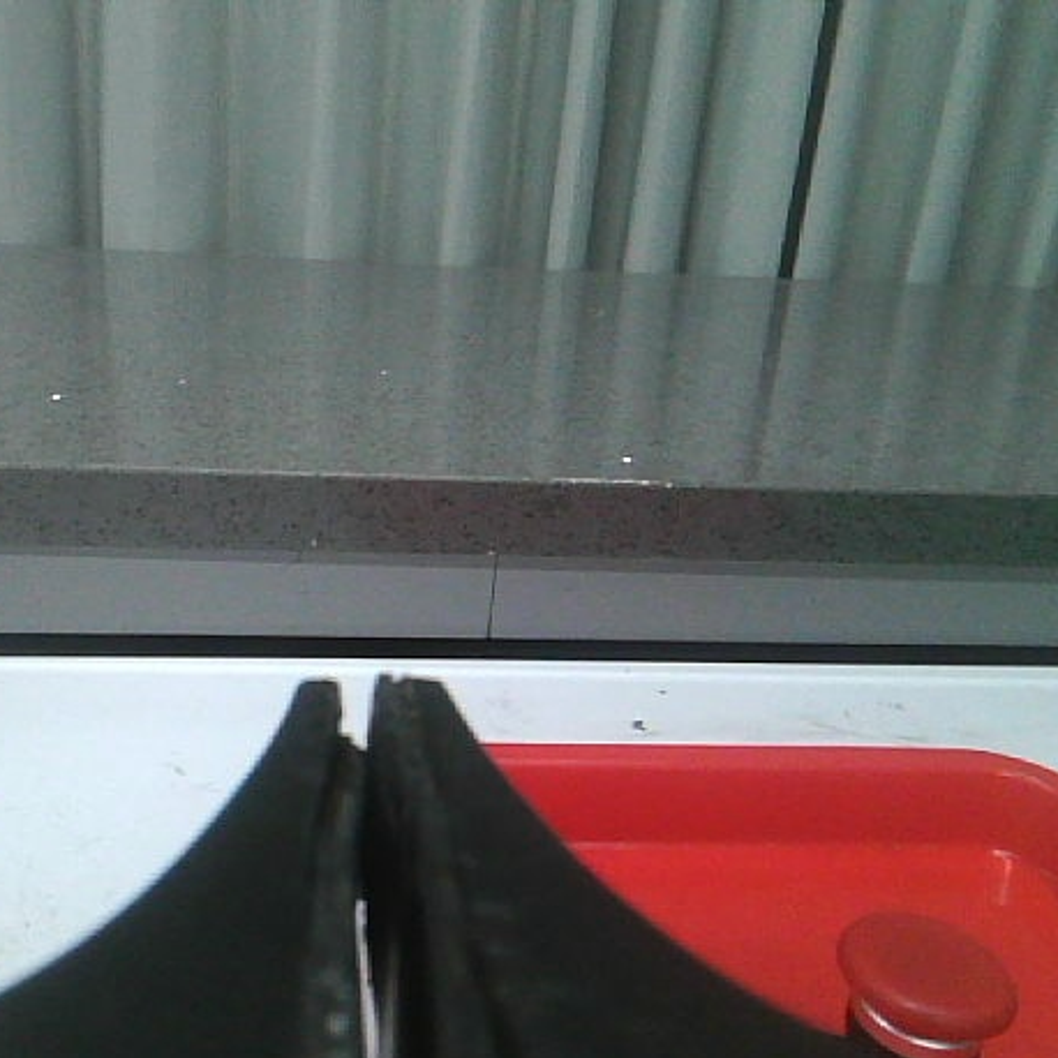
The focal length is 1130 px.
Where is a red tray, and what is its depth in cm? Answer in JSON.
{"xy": [751, 848], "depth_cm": 42.4}
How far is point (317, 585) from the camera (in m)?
0.55
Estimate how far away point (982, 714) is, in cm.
53.6
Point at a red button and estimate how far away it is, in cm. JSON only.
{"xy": [932, 987], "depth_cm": 25.8}
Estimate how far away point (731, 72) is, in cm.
110.6
